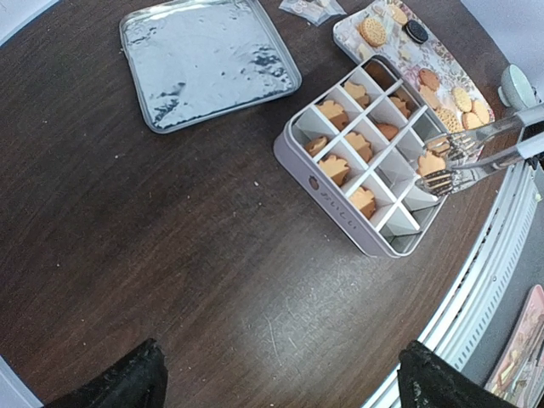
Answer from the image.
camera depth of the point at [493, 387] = 13.7 in
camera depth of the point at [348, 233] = 12.3 in
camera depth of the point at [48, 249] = 9.1 in
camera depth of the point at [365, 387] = 11.9 in
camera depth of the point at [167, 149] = 10.9 in
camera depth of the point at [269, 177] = 11.9 in
